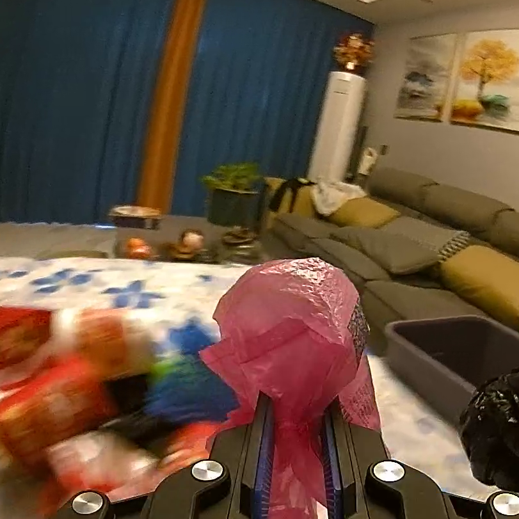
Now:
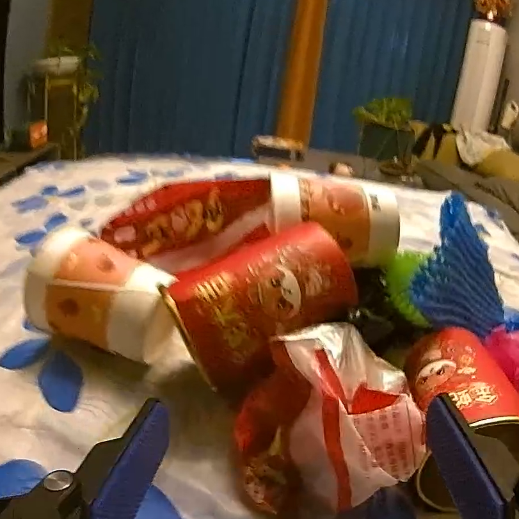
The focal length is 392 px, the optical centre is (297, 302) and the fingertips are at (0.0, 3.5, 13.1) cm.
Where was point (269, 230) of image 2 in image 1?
[54, 360]
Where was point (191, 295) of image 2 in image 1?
out of view
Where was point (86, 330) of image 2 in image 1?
out of view
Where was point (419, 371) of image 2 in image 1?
[165, 458]
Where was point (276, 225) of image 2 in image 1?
[60, 355]
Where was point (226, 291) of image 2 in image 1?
[21, 414]
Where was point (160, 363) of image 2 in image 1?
out of view
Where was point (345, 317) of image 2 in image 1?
[104, 425]
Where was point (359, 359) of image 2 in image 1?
[109, 457]
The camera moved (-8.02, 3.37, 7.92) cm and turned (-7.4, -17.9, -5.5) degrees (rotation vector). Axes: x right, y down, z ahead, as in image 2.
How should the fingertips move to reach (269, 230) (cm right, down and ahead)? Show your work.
Match in image 1: (54, 360)
Lens distortion: too large to triangulate
Depth ≈ 22.9 cm
Right of the camera = (x - centre x) × depth / focal length = (269 - 297) × 22.9 / 392 = -1.6 cm
Down from the camera = (y - centre y) × depth / focal length = (230 - 302) × 22.9 / 392 = -4.2 cm
From the fingertips = (right, down, depth) - fingertips = (-1.6, -4.2, 22.9) - (0.0, 3.5, 13.1) = (-1.6, -7.7, 9.8) cm
Would the fingertips close on that exact spot? no
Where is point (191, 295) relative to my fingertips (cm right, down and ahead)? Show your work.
Match in image 1: out of view, so can't triangulate
Depth ≈ 17.0 cm
Right of the camera = (x - centre x) × depth / focal length = (191 - 297) × 17.0 / 392 = -4.6 cm
Down from the camera = (y - centre y) × depth / focal length = (295 - 302) × 17.0 / 392 = -0.3 cm
From the fingertips = (right, down, depth) - fingertips = (-4.6, -0.3, 17.0) - (0.0, 3.5, 13.1) = (-4.6, -3.8, 3.9) cm
Would the fingertips close on that exact spot? no
